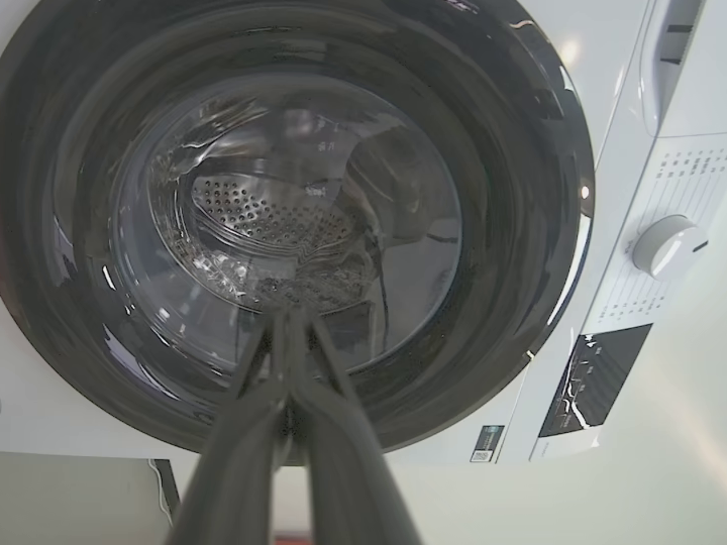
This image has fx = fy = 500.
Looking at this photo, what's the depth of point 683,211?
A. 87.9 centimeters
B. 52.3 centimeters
B
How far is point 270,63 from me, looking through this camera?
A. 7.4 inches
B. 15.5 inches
B
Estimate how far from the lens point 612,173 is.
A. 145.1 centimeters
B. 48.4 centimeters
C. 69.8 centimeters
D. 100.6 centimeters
B
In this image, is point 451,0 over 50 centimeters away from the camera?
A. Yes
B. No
B
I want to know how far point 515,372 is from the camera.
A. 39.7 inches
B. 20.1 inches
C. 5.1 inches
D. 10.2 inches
B
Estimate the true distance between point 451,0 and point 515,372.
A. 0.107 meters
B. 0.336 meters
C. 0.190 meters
B
